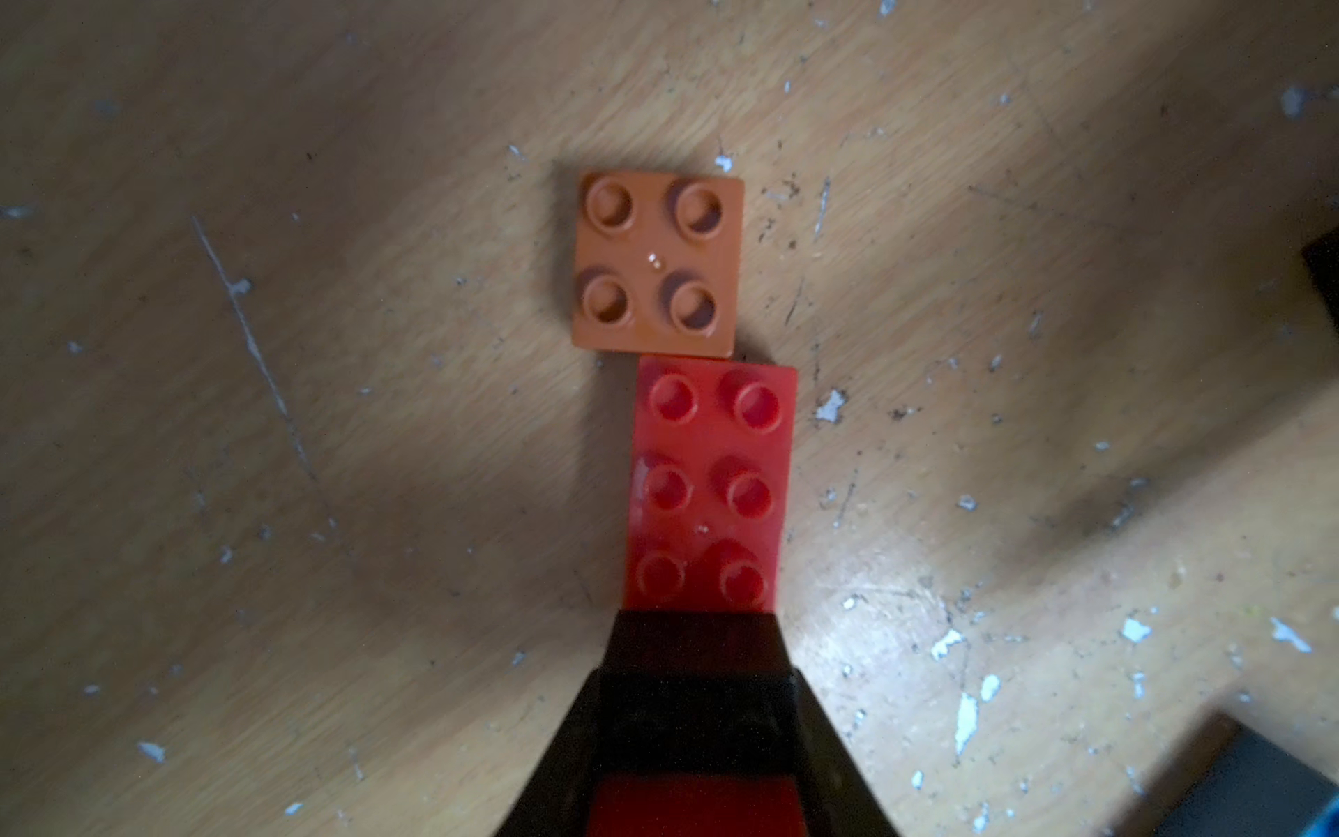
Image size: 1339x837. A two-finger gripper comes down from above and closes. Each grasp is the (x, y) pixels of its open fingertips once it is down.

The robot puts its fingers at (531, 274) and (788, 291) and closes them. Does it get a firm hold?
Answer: Yes

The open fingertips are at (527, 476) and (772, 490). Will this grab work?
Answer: No

